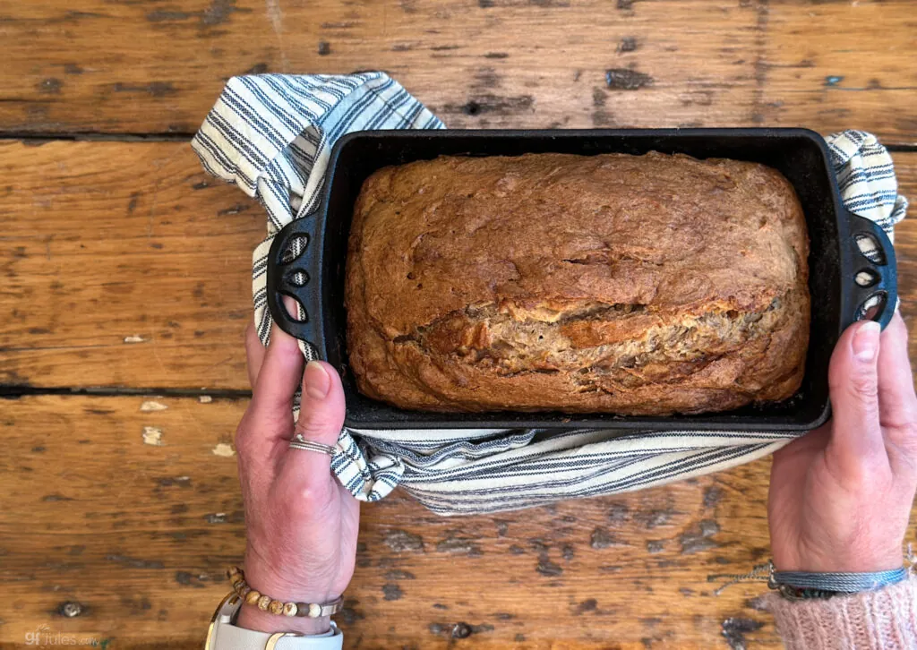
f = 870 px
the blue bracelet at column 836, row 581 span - 6.6 cm.
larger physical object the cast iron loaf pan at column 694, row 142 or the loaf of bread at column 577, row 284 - The cast iron loaf pan.
